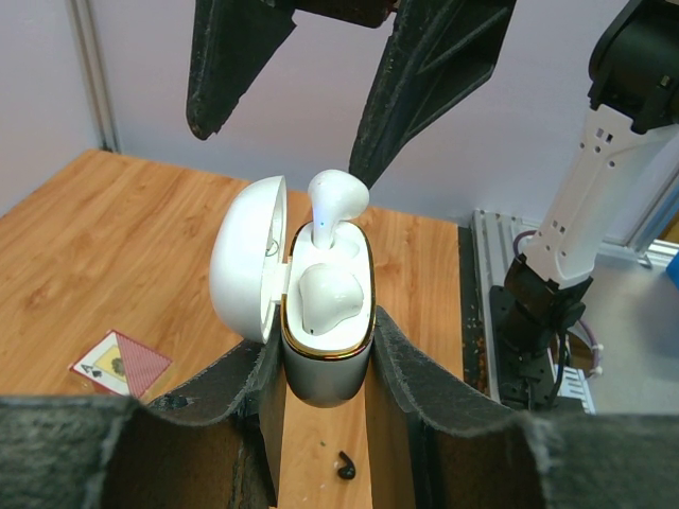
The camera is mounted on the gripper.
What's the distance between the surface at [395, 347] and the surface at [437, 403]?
roughly 0.031m
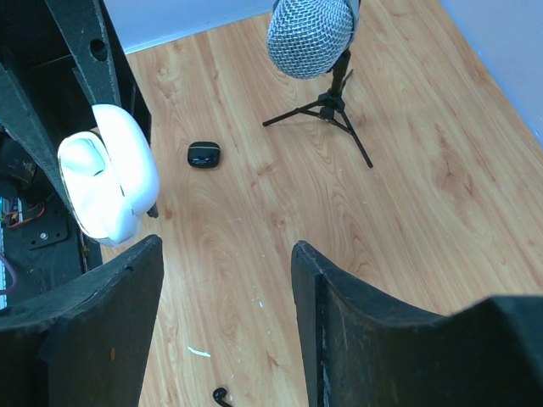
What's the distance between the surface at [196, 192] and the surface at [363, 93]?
roughly 0.335m
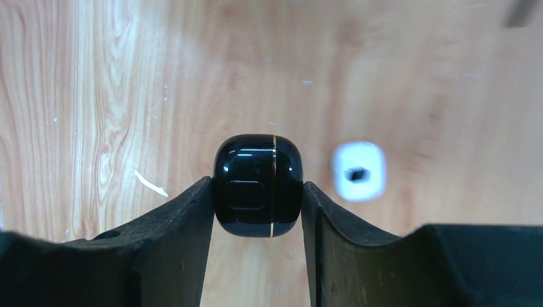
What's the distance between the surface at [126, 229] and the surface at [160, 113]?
roughly 0.159m
